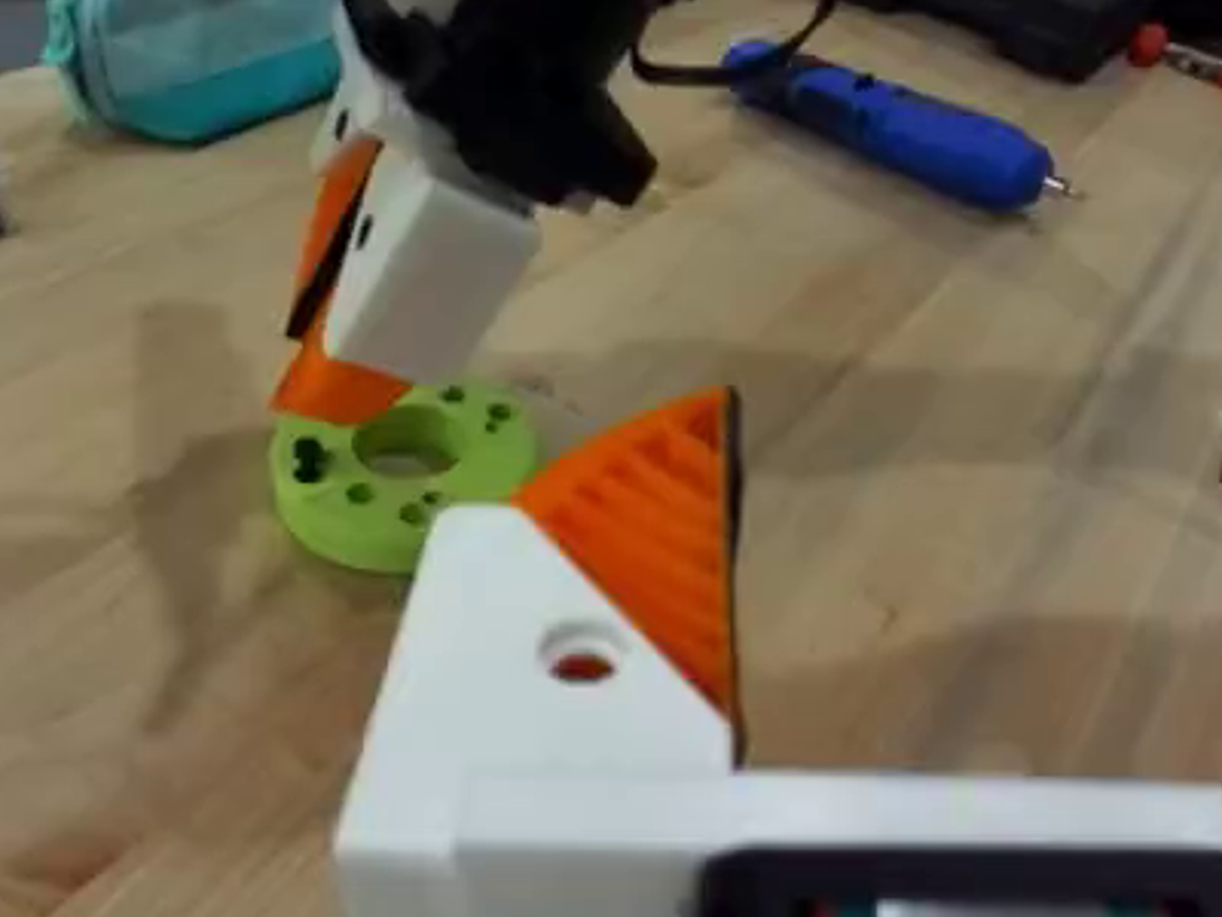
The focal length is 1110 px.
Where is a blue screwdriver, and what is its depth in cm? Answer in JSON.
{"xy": [963, 154], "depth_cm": 61.2}
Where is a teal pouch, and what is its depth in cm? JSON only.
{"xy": [190, 50], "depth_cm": 53.9}
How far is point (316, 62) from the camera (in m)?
0.598
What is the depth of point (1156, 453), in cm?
47.6
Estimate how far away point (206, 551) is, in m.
0.355
